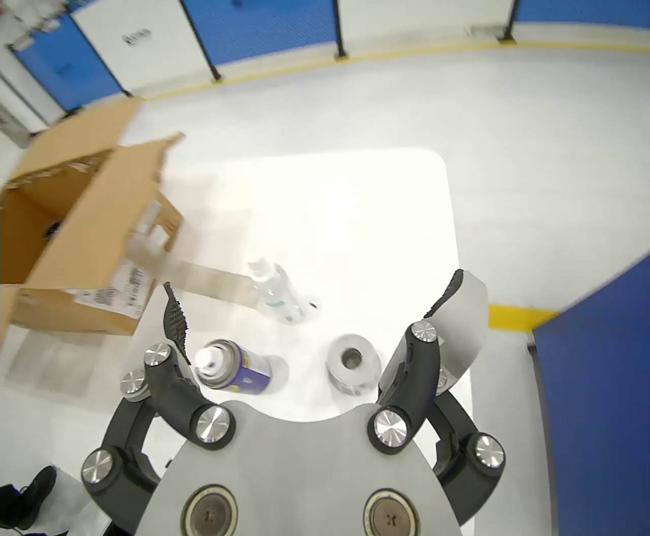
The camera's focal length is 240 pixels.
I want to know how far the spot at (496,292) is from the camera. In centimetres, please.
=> 91.3 centimetres
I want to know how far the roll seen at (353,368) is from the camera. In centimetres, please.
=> 22.0 centimetres
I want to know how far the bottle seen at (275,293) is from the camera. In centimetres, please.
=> 24.2 centimetres
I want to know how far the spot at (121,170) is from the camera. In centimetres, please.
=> 30.7 centimetres
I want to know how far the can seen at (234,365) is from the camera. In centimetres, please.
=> 21.2 centimetres
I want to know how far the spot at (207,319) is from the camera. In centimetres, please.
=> 34.9 centimetres
